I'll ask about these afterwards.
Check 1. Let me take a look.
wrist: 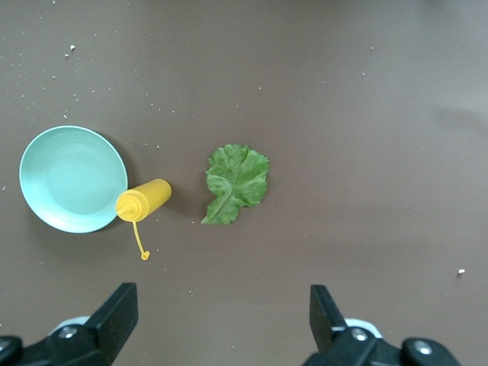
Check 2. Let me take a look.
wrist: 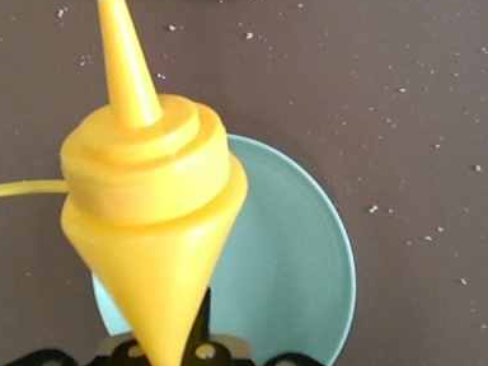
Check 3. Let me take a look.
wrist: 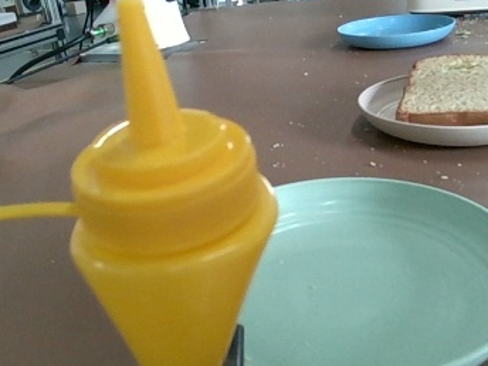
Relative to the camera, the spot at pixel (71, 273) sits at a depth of 37.5 centimeters.
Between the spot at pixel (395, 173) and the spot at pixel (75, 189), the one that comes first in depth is the spot at pixel (75, 189).
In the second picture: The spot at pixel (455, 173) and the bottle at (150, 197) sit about 27.6 centimeters from each other.
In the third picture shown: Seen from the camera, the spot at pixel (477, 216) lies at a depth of 32.7 centimeters.
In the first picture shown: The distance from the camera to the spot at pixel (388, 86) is 52.8 centimeters.
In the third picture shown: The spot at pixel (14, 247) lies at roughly 41.7 centimeters from the camera.
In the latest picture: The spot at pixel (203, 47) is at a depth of 110.6 centimeters.
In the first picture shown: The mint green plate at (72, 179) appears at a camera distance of 55.5 centimeters.
